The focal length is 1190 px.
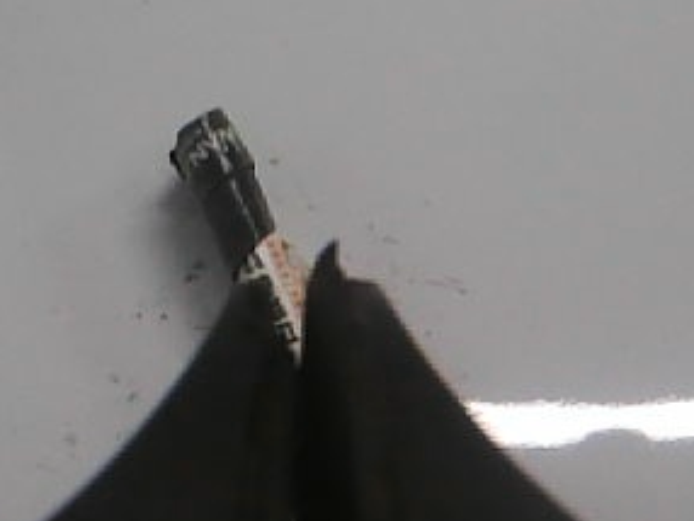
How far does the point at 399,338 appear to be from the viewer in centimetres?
11.0

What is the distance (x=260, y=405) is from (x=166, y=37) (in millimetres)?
290

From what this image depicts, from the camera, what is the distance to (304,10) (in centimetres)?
37.4

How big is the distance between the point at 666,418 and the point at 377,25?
0.14 metres

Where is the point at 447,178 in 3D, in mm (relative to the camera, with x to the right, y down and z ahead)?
(31, -25, 365)

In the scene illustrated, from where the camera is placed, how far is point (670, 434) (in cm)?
35.1

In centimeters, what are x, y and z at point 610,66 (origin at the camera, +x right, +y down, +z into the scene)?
(8.2, -6.0, 37.0)

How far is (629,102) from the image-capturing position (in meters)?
0.37

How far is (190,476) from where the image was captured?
86 mm

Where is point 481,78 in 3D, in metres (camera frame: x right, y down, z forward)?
(0.042, -0.057, 0.370)

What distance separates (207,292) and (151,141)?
5.0 cm

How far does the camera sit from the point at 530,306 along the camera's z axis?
1.175 feet

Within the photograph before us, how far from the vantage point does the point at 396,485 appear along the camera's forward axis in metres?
0.09

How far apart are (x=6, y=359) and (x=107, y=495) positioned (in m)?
0.29

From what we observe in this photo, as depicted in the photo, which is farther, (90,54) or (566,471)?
(90,54)

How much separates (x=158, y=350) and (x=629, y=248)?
0.469 feet

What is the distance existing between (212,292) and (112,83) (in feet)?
0.24

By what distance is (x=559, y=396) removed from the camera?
1.160ft

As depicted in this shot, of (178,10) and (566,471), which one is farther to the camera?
(178,10)

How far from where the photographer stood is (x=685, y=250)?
36.0 cm
